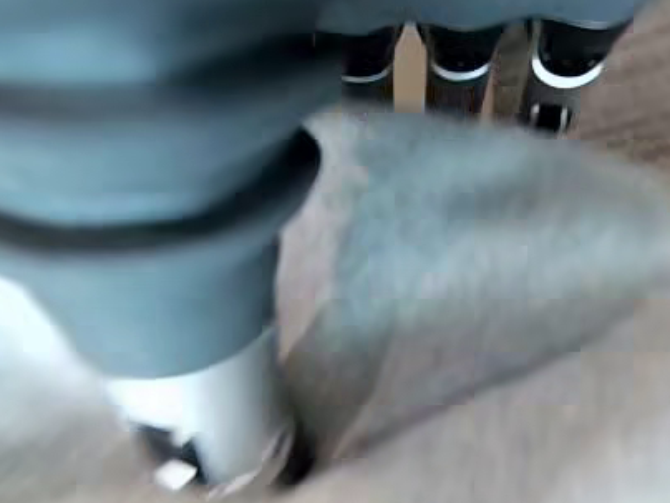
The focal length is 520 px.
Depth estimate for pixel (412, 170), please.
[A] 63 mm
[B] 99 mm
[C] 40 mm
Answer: [B]
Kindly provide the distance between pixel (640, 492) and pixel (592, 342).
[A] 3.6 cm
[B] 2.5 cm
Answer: [B]
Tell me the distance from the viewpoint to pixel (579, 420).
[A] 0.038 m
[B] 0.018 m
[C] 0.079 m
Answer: [C]
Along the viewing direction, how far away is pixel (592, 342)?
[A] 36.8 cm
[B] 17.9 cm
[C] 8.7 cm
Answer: [C]
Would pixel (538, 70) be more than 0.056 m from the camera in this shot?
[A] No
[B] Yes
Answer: [B]
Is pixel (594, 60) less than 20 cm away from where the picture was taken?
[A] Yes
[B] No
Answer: [A]
